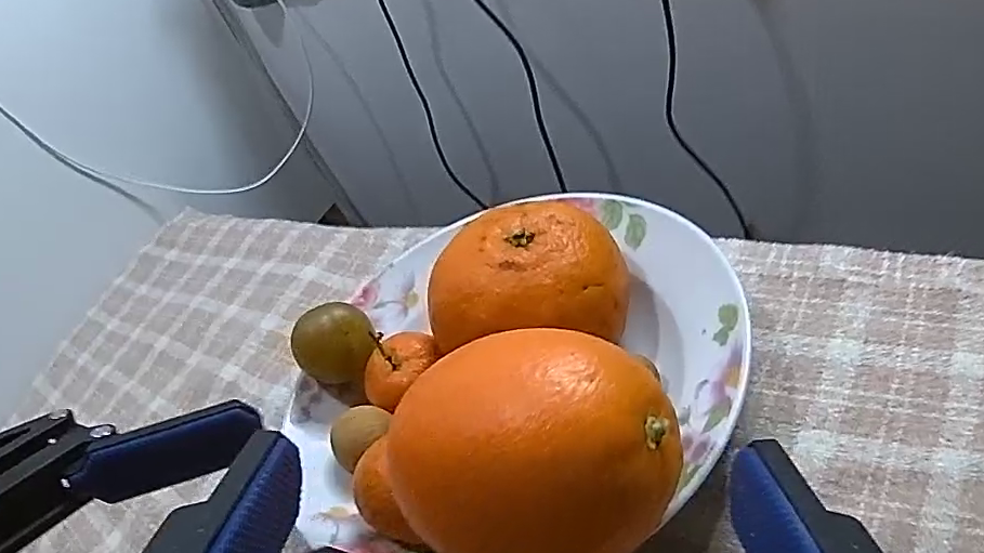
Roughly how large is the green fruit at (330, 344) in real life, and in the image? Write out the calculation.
Physical span ≈ 3.2 cm
Edge pixels: (314, 378), (350, 305)
Span in pixels = sqrt((350 - 314)^2 + (378 - 305)^2) = 81 px
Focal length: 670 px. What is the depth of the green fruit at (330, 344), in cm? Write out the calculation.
Distance = focal length * physical span / span in pixels = 670 * 3.2 / 81 = 26.5 cm
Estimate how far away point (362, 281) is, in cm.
36.0
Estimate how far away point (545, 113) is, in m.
0.51
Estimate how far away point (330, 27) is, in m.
0.54
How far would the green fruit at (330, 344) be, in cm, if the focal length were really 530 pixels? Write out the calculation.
Distance = focal length * physical span / span in pixels = 530 * 3.2 / 81 = 20.9 cm
